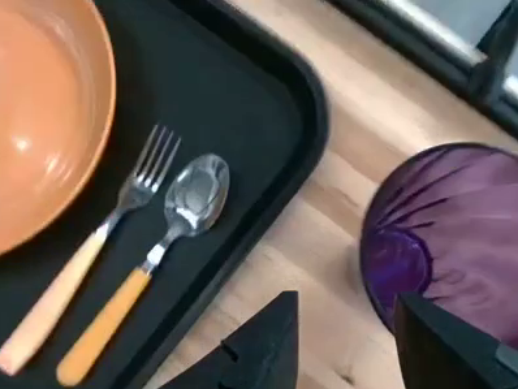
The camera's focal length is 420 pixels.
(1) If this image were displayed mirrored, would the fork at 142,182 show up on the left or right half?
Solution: right
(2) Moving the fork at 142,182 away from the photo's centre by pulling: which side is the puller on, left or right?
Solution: left
